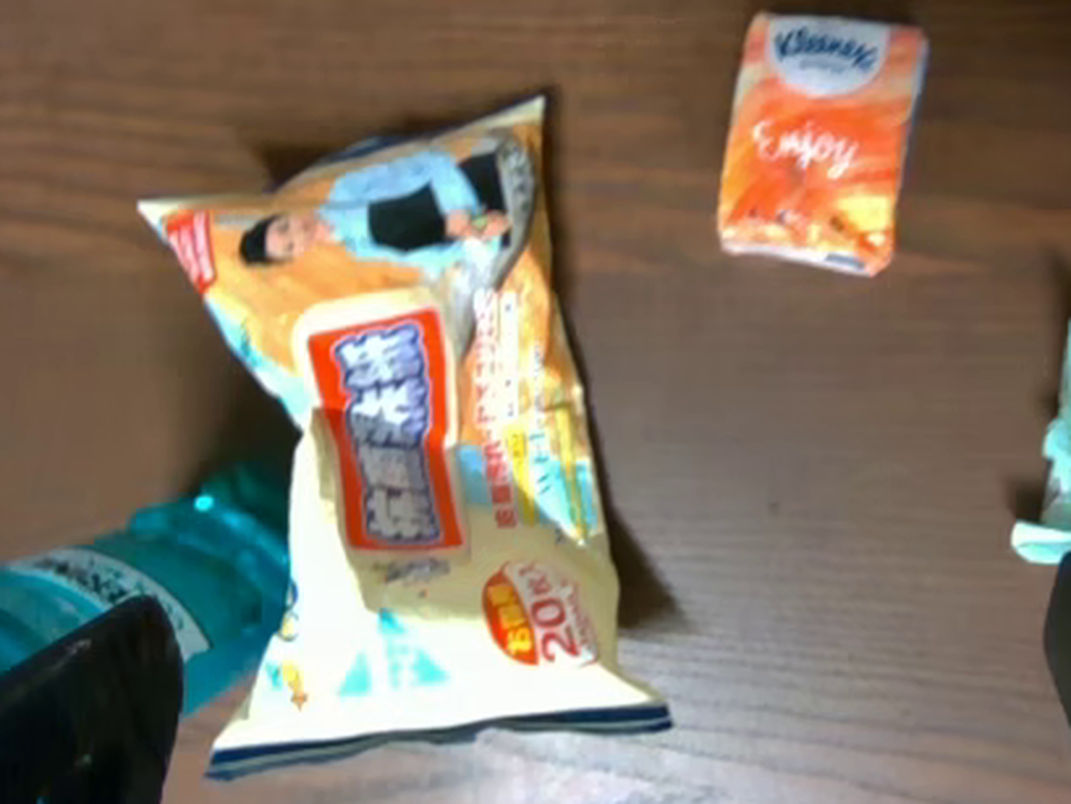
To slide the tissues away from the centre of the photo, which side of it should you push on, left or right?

left

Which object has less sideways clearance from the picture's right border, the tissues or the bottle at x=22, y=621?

the tissues

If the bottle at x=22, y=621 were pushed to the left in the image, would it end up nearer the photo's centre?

no

